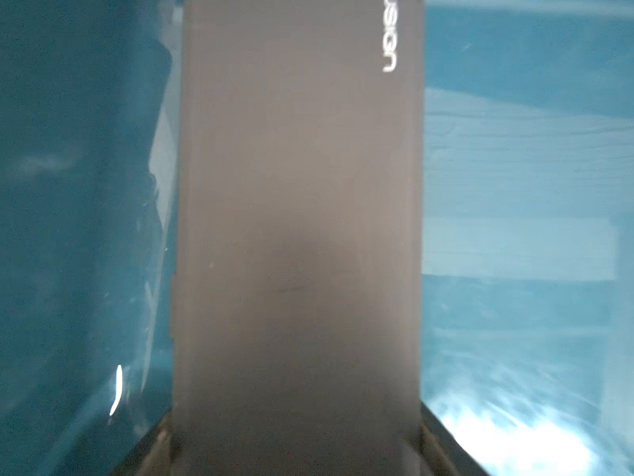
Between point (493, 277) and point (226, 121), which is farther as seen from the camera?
point (493, 277)

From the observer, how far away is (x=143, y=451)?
2.45 inches

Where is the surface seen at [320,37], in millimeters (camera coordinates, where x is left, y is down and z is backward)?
(-1, -54, -79)

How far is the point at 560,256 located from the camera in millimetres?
114

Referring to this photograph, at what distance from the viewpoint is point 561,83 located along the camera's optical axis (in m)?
0.12

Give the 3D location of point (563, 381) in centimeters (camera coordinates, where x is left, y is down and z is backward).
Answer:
(-9.7, 5.3, -11.2)

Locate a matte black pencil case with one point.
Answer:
(294, 206)

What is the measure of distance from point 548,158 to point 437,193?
45 mm

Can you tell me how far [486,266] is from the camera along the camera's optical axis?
11.5cm

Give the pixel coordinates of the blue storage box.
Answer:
(27, 206)

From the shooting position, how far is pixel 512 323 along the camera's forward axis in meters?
0.11

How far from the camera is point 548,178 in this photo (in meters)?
0.12

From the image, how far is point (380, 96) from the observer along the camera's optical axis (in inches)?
3.20

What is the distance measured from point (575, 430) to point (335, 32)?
16.2cm

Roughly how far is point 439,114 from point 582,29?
0.204 feet

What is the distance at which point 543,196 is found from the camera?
0.12m

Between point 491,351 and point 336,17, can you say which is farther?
point 491,351

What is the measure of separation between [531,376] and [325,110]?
12.5cm
